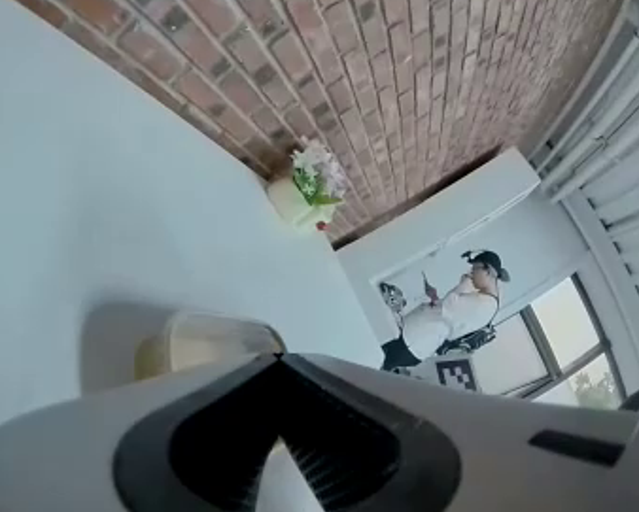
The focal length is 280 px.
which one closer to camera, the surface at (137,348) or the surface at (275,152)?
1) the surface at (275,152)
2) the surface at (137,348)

2

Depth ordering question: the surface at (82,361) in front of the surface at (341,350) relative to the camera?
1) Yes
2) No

1

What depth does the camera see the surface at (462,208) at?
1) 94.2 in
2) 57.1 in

2

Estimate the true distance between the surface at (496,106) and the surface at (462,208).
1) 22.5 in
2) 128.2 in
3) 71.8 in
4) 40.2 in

1

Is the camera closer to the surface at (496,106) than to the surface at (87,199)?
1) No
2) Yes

1

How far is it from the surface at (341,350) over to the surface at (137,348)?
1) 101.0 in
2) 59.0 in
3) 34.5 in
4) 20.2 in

4

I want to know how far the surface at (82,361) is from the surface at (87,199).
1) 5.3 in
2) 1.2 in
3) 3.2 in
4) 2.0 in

1

